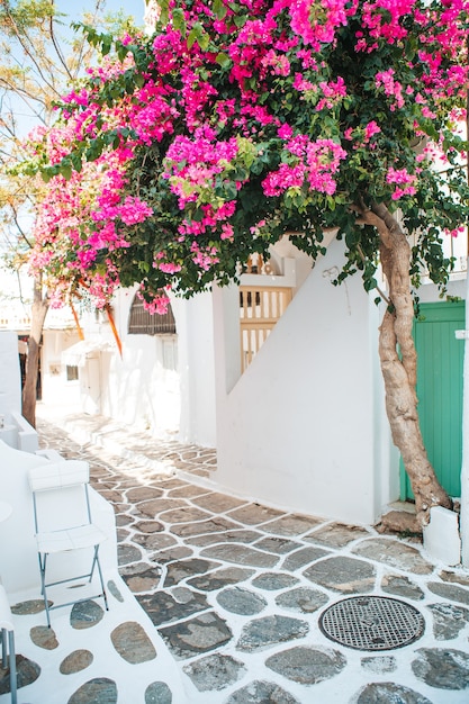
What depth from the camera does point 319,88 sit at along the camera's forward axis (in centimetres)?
489

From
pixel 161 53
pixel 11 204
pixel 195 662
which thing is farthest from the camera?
pixel 11 204

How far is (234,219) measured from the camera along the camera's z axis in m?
5.67

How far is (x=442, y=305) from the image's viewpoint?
705cm

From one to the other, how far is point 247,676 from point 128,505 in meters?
5.20

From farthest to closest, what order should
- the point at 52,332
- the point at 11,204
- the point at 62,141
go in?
the point at 52,332
the point at 11,204
the point at 62,141

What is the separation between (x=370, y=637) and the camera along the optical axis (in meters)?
4.65

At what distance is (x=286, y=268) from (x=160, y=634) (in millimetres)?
8391

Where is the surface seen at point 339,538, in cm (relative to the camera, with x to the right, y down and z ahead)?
(136, 242, 699)

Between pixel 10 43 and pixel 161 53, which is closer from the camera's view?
pixel 161 53

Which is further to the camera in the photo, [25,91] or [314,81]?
[25,91]

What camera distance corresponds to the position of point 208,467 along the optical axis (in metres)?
11.2

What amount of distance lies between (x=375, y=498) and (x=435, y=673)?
3.27 m

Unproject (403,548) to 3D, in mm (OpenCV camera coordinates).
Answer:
(2021, 2352, 6445)

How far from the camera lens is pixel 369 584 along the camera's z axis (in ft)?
18.5

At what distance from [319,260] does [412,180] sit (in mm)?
2526

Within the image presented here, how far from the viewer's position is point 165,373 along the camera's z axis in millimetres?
15594

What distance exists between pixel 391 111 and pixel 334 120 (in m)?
0.87

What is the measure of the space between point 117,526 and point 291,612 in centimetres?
356

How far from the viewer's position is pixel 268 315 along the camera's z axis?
11.6 m

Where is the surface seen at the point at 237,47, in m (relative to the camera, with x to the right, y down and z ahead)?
(0.03, -2.96, 5.23)

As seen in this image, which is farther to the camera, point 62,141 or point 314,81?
point 62,141

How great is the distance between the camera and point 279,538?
7176 millimetres
